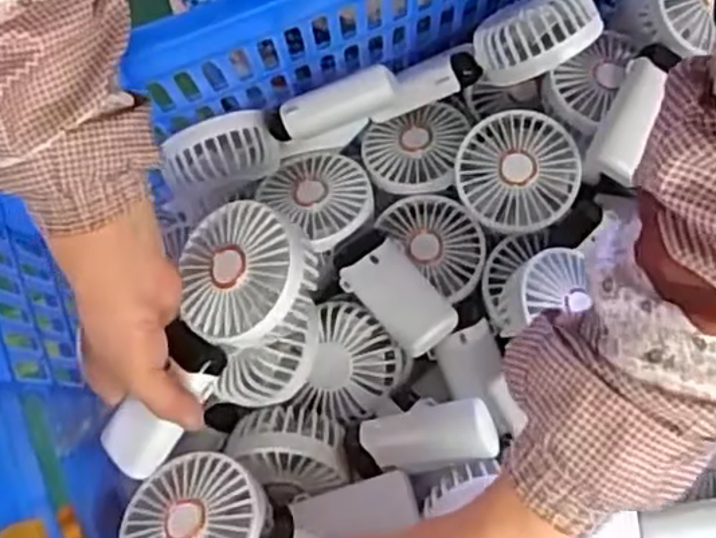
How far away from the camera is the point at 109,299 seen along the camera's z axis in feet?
1.49

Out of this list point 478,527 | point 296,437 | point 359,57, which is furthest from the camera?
point 359,57

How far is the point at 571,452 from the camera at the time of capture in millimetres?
355

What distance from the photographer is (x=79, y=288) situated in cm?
44.7

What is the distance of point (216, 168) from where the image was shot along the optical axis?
0.59m

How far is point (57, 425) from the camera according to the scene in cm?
52.3

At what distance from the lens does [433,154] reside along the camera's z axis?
0.63 m

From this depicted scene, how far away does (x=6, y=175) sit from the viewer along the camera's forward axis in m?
0.41

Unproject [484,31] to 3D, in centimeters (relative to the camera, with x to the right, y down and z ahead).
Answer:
(9.0, -16.9, 57.6)

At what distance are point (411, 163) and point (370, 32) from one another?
108mm

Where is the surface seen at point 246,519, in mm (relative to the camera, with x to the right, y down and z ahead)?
(-64, 145, 489)

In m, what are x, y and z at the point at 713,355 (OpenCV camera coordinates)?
(0.137, 0.033, 0.313)

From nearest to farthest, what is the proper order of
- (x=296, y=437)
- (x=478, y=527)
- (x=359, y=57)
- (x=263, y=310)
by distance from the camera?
(x=478, y=527) < (x=263, y=310) < (x=296, y=437) < (x=359, y=57)

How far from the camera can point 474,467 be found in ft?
1.72

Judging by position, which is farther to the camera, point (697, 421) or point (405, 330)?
point (405, 330)

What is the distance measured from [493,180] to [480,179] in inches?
0.42

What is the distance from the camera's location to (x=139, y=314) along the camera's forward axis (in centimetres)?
46.3

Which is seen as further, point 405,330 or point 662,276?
point 405,330

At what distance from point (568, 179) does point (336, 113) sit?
0.17 metres

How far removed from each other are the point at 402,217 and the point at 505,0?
0.593 ft

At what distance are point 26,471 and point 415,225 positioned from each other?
30.8cm

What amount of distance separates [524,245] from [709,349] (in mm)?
294

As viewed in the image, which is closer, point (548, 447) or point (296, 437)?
point (548, 447)
